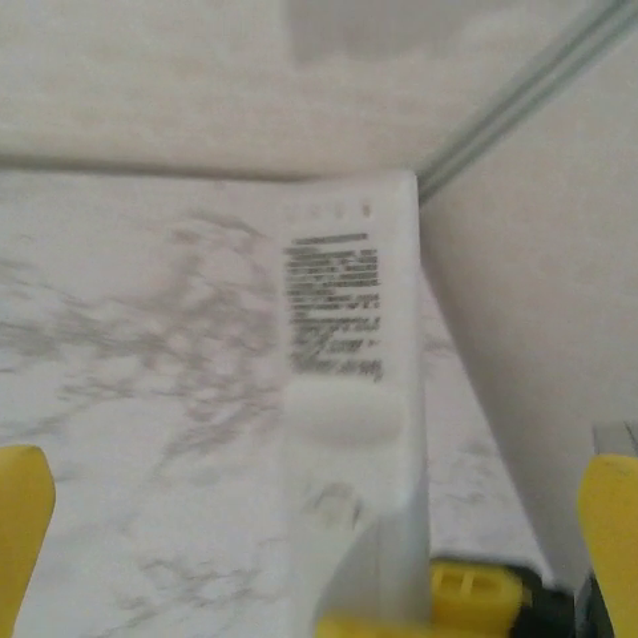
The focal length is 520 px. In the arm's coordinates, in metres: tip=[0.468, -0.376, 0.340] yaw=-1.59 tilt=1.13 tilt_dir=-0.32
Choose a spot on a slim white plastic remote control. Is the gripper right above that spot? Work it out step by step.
Slim white plastic remote control: at (348, 246)
Going straight down, the gripper lands at: (47, 573)
Gap right in the picture ~ 0.023 m
Gap up in the picture ~ 0.076 m
Picture right, in the arm's axes = (cos(yaw), sin(yaw)) = (cos(-1.59), sin(-1.59)) = (-0.019, -1.000)
Picture up, in the arm's axes = (-sin(yaw), cos(yaw)) = (1.000, -0.019)
Move = gap right * picture right + gap up * picture up = 0.023 * (-0.019, -1.000) + 0.076 * (1.000, -0.019) = (0.076, -0.024) m
Goal = tip + move = (0.468, -0.376) + (0.076, -0.024) = (0.544, -0.400) m
Length of the move = sqrt(0.076**2 + (-0.024)**2) = 0.080 m
Lined up (within 0.02 m)? 0.080 >= 0.02, so no
